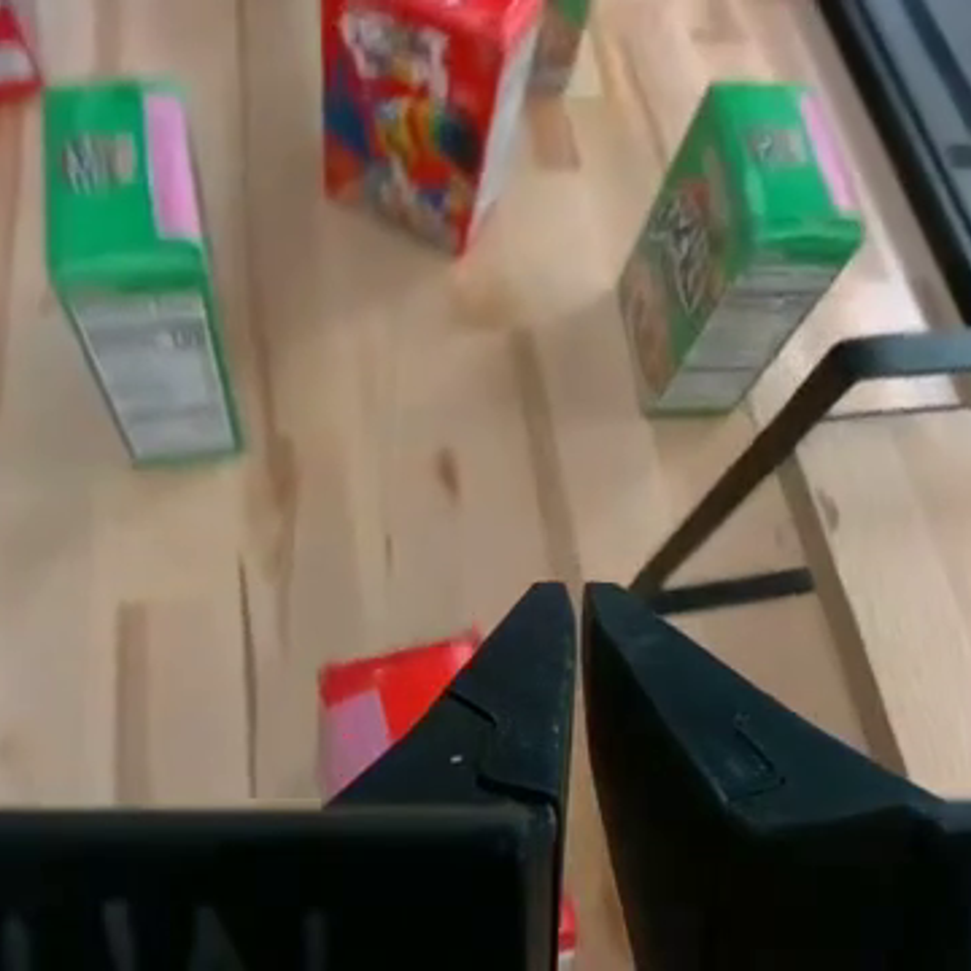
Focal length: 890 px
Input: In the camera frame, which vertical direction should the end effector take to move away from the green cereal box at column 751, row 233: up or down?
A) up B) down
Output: B
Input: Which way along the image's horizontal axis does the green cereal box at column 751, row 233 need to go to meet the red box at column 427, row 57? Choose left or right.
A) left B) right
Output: A
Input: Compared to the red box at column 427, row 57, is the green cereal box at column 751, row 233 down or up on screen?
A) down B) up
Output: A
